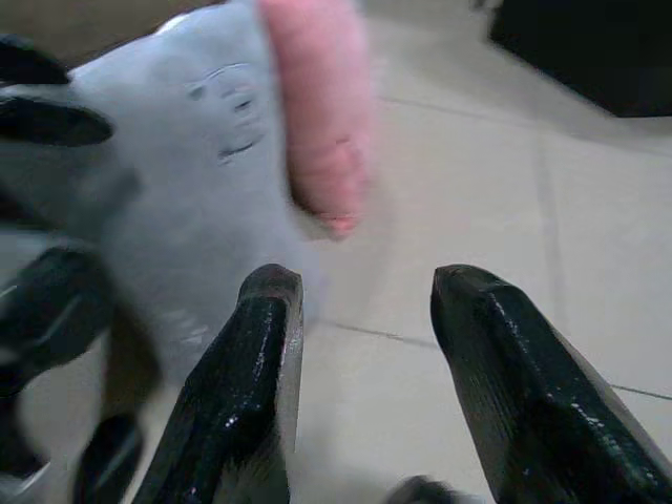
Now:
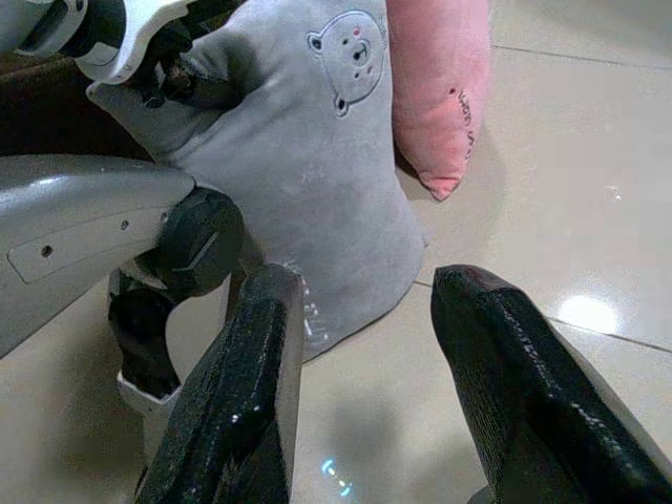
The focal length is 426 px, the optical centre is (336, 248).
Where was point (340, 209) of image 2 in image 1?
[233, 256]
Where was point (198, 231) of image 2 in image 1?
[68, 289]
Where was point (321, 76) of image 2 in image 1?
[205, 125]
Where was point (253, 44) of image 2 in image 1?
[129, 93]
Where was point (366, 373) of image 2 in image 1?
hidden
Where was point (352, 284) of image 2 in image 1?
hidden
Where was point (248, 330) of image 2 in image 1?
on the gripper
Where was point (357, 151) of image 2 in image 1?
[247, 198]
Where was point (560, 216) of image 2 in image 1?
[447, 252]
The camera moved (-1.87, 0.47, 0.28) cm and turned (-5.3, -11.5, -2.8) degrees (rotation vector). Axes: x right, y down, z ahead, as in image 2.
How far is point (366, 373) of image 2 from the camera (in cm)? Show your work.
Same point in image 1: hidden, so can't triangulate
Estimated depth ≈ 50.8 cm
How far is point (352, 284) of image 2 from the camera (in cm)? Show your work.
Same point in image 1: hidden, so can't triangulate
Estimated depth ≈ 46.8 cm
